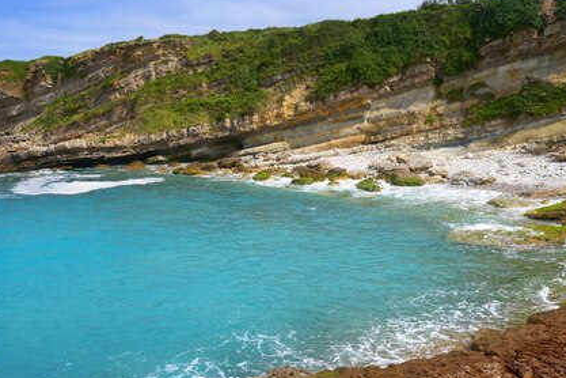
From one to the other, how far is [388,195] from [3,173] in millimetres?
35743

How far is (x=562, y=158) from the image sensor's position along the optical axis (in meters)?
29.1

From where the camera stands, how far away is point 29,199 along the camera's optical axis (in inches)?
1239

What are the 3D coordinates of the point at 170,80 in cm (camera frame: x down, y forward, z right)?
(-1051, 5021, -1100)

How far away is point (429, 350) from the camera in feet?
35.6

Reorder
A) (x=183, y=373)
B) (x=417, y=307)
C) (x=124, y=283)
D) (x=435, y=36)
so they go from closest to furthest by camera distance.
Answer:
1. (x=183, y=373)
2. (x=417, y=307)
3. (x=124, y=283)
4. (x=435, y=36)

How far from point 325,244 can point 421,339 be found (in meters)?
8.47

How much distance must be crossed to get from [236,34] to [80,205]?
37871mm

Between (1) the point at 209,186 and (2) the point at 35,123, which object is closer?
(1) the point at 209,186

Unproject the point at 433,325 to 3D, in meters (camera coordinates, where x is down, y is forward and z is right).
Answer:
(3.18, 12.10, 3.50)

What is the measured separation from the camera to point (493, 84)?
36.7 metres

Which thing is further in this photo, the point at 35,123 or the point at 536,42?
the point at 35,123

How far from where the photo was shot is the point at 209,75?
5011 cm

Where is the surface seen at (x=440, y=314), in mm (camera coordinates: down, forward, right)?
(3076, 12733, 3846)

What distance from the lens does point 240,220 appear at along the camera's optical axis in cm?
2373

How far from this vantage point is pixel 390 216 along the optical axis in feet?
76.3

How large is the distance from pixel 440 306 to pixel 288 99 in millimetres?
31272

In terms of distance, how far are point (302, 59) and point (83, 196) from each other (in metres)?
23.4

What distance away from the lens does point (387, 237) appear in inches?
787

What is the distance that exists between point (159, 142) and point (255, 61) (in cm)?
1248

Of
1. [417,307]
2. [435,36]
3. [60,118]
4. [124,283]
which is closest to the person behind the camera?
[417,307]

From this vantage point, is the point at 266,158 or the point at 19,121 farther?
the point at 19,121

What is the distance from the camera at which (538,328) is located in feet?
36.1
